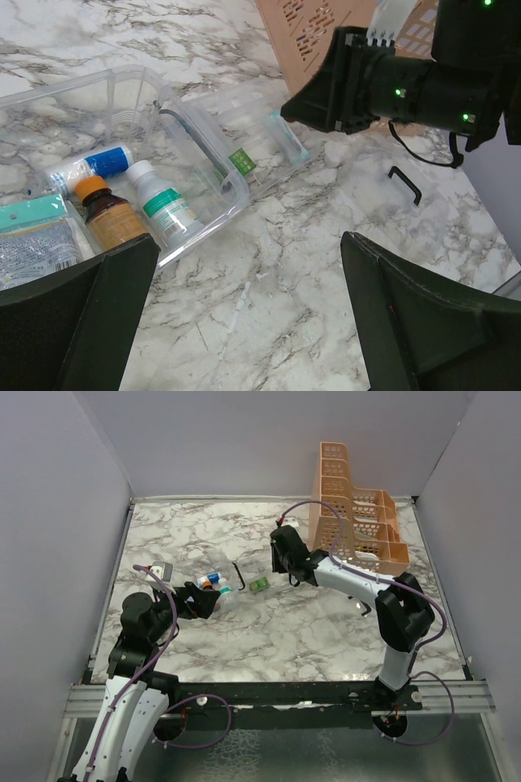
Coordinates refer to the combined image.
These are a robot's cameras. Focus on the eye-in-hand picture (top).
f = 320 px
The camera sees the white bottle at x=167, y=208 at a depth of 32.3 centimetres.
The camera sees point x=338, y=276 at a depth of 44.6 centimetres.
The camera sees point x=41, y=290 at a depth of 8.0 centimetres.
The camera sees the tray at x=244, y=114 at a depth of 49.3 centimetres.
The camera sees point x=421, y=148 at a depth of 70.1 centimetres.
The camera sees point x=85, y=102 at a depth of 37.9 centimetres.
